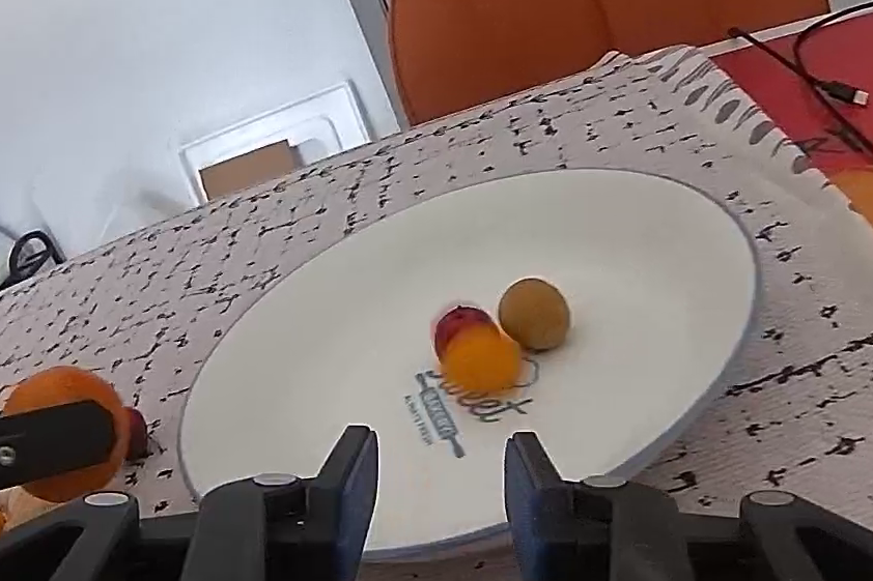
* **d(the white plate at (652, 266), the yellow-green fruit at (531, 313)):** 0.048 meters.
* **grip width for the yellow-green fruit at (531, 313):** 0.028 meters.
